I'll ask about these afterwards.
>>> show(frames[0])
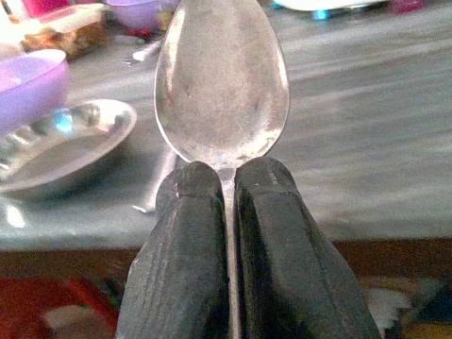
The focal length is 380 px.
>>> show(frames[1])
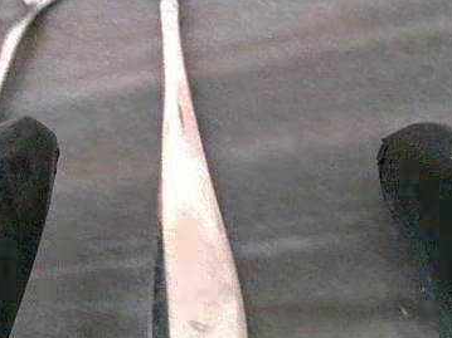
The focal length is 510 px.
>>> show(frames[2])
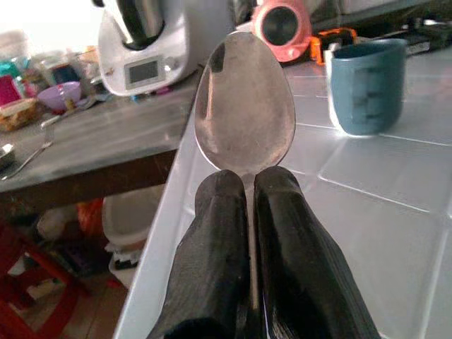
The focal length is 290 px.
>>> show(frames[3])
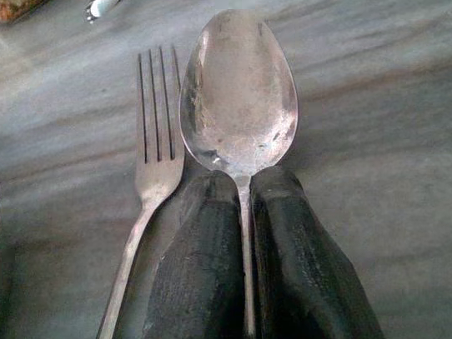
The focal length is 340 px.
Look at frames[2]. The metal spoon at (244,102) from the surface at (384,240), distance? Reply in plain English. The estimated distance from the surface at (384,240) to the metal spoon at (244,102) is 5.8 inches.
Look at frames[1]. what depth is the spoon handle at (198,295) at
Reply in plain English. Seen from the camera, the spoon handle at (198,295) lies at a depth of 3.9 inches.
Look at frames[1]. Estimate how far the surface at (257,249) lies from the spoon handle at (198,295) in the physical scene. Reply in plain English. Measured in 3D, the distance from the spoon handle at (198,295) to the surface at (257,249) is 0.6 inches.
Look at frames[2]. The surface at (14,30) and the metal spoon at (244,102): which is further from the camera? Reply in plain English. Comparing the metal spoon at (244,102) and the surface at (14,30), the more distant object is the surface at (14,30).
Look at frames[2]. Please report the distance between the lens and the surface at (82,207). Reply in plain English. The depth of the surface at (82,207) is 43.5 inches.
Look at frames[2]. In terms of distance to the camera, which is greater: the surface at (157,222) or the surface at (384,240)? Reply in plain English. Between the surface at (157,222) and the surface at (384,240), the greater distance from the camera belongs to the surface at (157,222).
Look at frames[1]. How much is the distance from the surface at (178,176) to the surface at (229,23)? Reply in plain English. The surface at (229,23) lies at a distance from the surface at (178,176) of about 1.9 inches.
